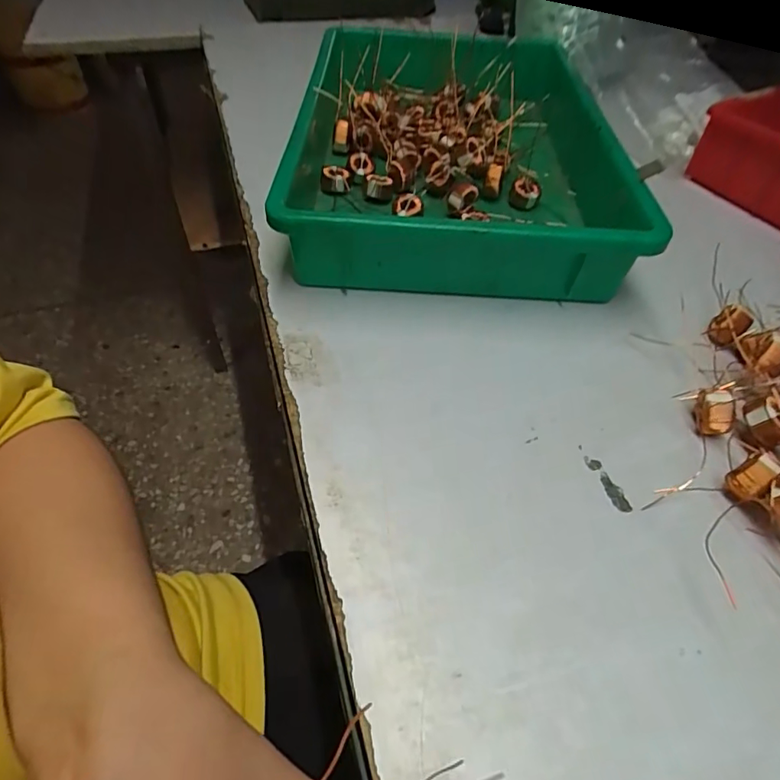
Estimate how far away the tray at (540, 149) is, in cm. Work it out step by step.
Endpoints: (263, 206), (671, 227)
Physical size ≈ 35.4 cm
Apparent size = sqrt((671 - 263)^2 + (227 - 206)^2) = 409 px
Focal length ≈ 510 px
Depth = focal length * physical size / apparent size = 510 * 35.4 / 409 = 44.1 cm
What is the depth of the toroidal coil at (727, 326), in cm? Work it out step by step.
Endpoints: (711, 342), (747, 309)
Physical size ≈ 3.1 cm
Apparent size = sqrt((747 - 711)^2 + (342 - 309)^2) = 49 px
Depth = focal length * physical size / apparent size = 510 * 3.1 / 49 = 32.3 cm
